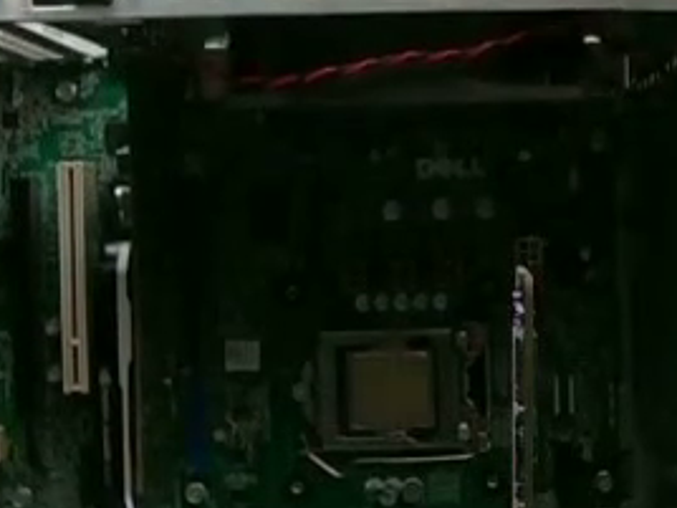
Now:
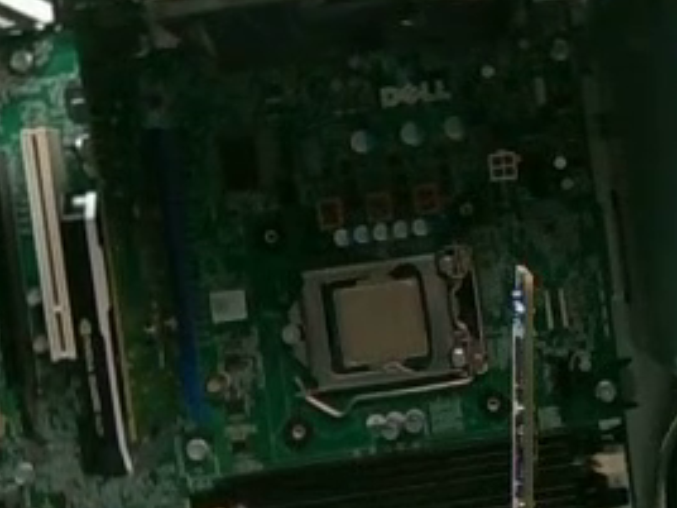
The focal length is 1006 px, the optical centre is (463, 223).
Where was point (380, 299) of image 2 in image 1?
[393, 367]
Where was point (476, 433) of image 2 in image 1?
[472, 507]
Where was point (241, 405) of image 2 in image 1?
[244, 454]
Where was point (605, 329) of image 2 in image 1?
[610, 421]
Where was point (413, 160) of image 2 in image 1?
[440, 234]
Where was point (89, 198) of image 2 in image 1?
[122, 248]
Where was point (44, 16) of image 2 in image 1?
[94, 53]
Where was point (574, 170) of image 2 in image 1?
[598, 261]
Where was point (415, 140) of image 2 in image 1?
[445, 215]
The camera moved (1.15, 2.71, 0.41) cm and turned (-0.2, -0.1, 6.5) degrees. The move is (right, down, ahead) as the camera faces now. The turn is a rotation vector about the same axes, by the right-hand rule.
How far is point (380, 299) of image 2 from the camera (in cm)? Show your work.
Same point in image 1: (393, 367)
Lens distortion: small
Corrected for the turn = (393, 367) rotated by (0.2, 0.1, -6.5) degrees = (411, 370)
Disparity in y = 370 - 299 = 71 px
Pixels from centre = 370 - 223 = 147 px
Depth = (focal length * move down - pixels from centre * move ahead) / disparity = (1006 * 2.71 - 147 * 0.41) / 71 = (2726.26 - 60.27) / 71 = 2665.99 / 71 = 37.5 cm
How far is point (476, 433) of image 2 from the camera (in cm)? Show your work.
Same point in image 1: (472, 507)
Lens distortion: small
Corrected for the turn = (472, 507) rotated by (0.2, 0.1, -6.5) degrees = (506, 500)
Disparity in y = 500 - 433 = 67 px
Pixels from centre = 500 - 223 = 277 px
Depth = (focal length * move down - pixels from centre * move ahead) / disparity = (1006 * 2.71 - 277 * 0.41) / 67 = (2726.26 - 113.57) / 67 = 2612.69 / 67 = 39.0 cm
